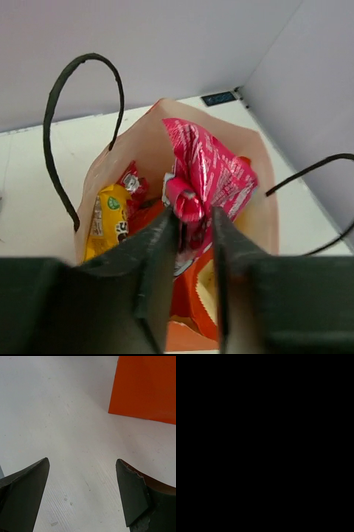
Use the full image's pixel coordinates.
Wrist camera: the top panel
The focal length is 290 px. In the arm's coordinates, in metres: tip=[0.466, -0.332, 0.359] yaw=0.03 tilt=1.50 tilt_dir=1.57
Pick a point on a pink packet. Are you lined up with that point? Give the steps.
Pink packet: pixel (209, 171)
Going straight down, the gripper lands at: (194, 212)
Offset right in the image ≈ 0.000 m
Offset up in the image ≈ 0.014 m
Image right, in the arm's axes = (cos(yaw), sin(yaw)) = (cos(0.03), sin(0.03)) = (1.000, 0.030)
Image up, in the arm's axes = (-sin(yaw), cos(yaw)) = (-0.030, 1.000)
Move = offset right · image right + offset up · image up = 0.000 · (1.000, 0.030) + 0.014 · (-0.030, 1.000) = (0.000, 0.014) m
Target = tip + move = (0.466, -0.332) + (0.000, 0.014) = (0.466, -0.318) m
Distance to move = √(0.000² + 0.014²) = 0.014 m
Lined up (within 0.02 m)? 0.014 < 0.02, so yes
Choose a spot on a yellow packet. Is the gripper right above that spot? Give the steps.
Yellow packet: pixel (110, 215)
Going straight down, the gripper lands at: (194, 212)
Offset right in the image ≈ -0.031 m
Offset up in the image ≈ 0.062 m
Image right, in the arm's axes = (cos(yaw), sin(yaw)) = (cos(0.03), sin(0.03)) = (1.000, 0.030)
Image up, in the arm's axes = (-sin(yaw), cos(yaw)) = (-0.030, 1.000)
Move = offset right · image right + offset up · image up = -0.031 · (1.000, 0.030) + 0.062 · (-0.030, 1.000) = (-0.033, 0.061) m
Target = tip + move = (0.466, -0.332) + (-0.033, 0.061) = (0.433, -0.271) m
Distance to move = √((-0.033)² + 0.061²) = 0.069 m
Lined up (within 0.02 m)? 0.069 ≥ 0.02, so no
